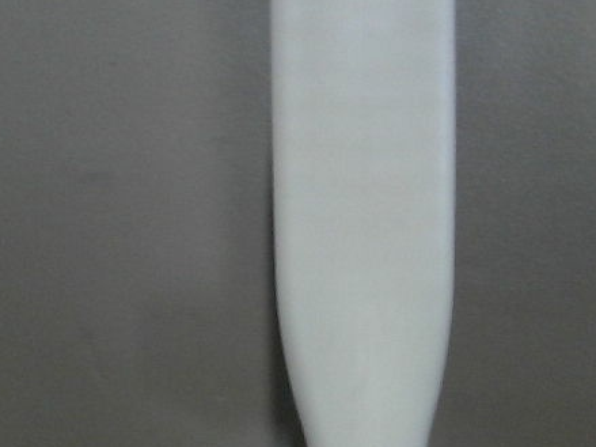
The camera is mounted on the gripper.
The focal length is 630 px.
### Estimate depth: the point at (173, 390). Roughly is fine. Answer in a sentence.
The point at (173, 390) sits about 22 cm away.

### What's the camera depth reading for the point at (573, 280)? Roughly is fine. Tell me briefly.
21 cm.

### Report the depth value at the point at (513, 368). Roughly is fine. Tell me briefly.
Maybe 21 cm.

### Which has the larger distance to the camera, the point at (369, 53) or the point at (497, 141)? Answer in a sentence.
The point at (497, 141) lies farther out.

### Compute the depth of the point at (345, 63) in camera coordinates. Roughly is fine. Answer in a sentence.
Its depth is about 15 cm.

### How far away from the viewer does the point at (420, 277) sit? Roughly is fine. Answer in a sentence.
The point at (420, 277) sits about 15 cm away.

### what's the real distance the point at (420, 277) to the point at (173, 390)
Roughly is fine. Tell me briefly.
Roughly 12 cm.

